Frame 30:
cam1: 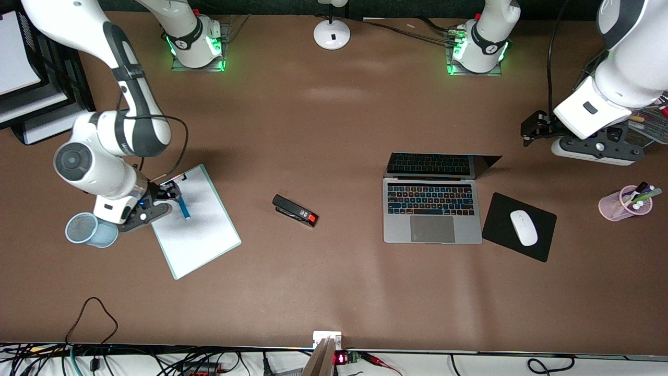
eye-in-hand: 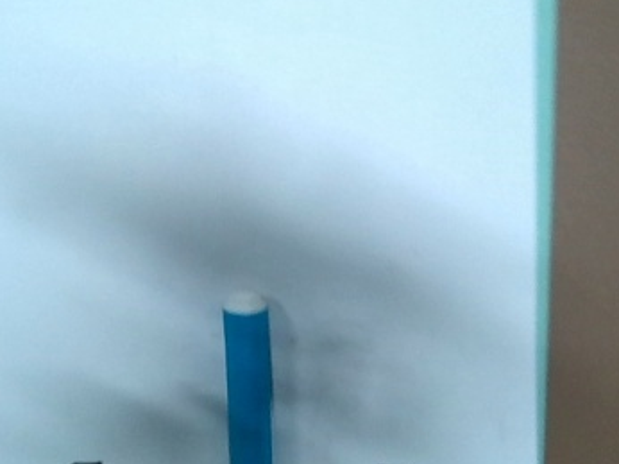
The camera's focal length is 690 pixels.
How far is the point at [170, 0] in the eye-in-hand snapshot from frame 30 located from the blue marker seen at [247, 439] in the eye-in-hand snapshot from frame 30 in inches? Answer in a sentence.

Going straight from the point at [170, 0] in the eye-in-hand snapshot from frame 30 to the blue marker seen at [247, 439] in the eye-in-hand snapshot from frame 30 covers 6.2 in.

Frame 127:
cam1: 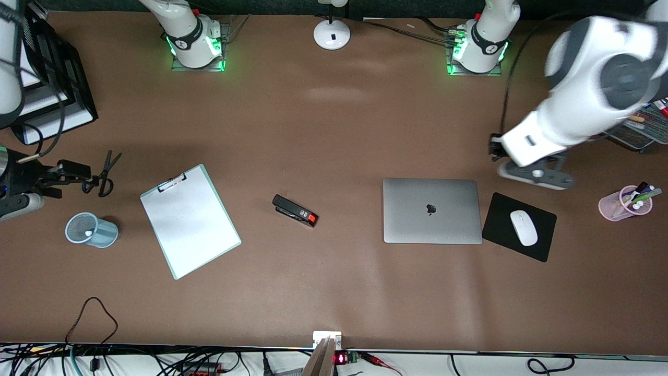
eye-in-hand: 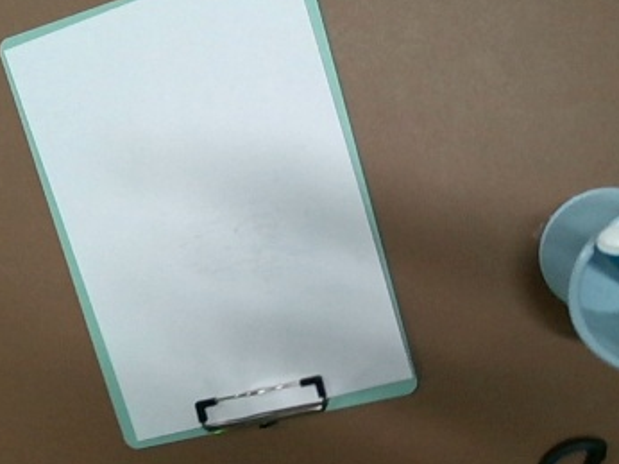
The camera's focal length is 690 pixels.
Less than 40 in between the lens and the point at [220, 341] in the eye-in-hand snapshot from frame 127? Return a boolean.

true

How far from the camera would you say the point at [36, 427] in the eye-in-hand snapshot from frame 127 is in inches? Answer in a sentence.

In camera coordinates, the point at [36, 427] in the eye-in-hand snapshot from frame 127 has a depth of 20.6 in.

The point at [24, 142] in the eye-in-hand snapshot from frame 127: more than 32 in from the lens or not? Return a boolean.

false

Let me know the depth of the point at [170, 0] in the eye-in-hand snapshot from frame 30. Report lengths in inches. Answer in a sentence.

The z-distance from the camera to the point at [170, 0] in the eye-in-hand snapshot from frame 30 is 9.4 in.

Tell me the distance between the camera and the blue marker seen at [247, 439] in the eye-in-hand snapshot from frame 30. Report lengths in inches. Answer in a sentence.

In camera coordinates, the blue marker seen at [247, 439] in the eye-in-hand snapshot from frame 30 has a depth of 9.7 in.

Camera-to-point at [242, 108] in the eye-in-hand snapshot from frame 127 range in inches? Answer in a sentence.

The point at [242, 108] in the eye-in-hand snapshot from frame 127 has a depth from the camera of 18.3 in.

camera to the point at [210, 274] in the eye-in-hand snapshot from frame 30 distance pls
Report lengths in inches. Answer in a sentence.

The camera is separated from the point at [210, 274] in the eye-in-hand snapshot from frame 30 by 9.9 in.

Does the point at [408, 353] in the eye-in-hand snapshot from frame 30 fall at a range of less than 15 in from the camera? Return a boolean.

true

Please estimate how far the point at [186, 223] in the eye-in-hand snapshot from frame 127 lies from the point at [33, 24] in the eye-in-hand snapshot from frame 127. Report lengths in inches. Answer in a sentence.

As the crow flies, the point at [186, 223] in the eye-in-hand snapshot from frame 127 to the point at [33, 24] in the eye-in-hand snapshot from frame 127 is 6.8 in.

